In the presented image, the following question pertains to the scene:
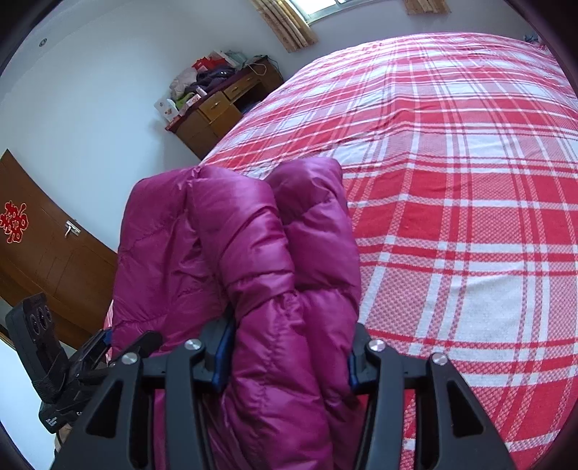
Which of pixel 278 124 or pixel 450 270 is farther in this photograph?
pixel 278 124

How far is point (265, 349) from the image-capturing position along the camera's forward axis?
7.9 centimetres

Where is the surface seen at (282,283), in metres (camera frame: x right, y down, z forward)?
(0.000, 0.015, 0.092)

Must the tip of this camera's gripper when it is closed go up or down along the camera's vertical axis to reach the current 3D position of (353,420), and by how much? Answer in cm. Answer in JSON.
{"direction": "down", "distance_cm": 3.5}

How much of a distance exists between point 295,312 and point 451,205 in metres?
0.144

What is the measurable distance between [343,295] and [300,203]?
0.053 meters

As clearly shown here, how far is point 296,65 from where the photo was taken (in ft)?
5.323

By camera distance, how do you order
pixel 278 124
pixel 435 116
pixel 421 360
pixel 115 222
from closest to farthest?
1. pixel 421 360
2. pixel 435 116
3. pixel 278 124
4. pixel 115 222

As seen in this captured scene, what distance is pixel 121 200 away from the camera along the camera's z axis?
60.86 inches

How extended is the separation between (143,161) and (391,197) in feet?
6.885

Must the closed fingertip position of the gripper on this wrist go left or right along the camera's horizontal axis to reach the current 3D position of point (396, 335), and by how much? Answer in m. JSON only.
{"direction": "right", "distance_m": 0.067}

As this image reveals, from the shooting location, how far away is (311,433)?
62 mm

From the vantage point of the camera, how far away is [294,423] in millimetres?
63

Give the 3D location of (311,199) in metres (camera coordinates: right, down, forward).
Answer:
(0.015, -0.025, 0.113)

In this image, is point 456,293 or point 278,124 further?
point 278,124

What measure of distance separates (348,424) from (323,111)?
0.403 meters

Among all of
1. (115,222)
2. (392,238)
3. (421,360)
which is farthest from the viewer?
(115,222)

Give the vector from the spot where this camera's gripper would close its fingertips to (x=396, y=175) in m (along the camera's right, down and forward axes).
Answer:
(0.104, -0.102, 0.048)

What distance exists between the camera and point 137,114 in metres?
1.425

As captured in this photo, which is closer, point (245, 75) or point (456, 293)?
point (456, 293)

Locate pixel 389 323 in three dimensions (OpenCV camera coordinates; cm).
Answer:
(6.5, 4.7, 11.9)

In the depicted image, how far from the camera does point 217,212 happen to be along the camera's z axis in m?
0.116

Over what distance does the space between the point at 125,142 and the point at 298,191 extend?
212.0 centimetres

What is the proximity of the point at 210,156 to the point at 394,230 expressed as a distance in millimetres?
547

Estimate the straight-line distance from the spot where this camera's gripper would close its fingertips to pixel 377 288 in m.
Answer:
0.063

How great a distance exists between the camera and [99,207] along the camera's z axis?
4.629 ft

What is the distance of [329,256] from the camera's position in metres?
0.096
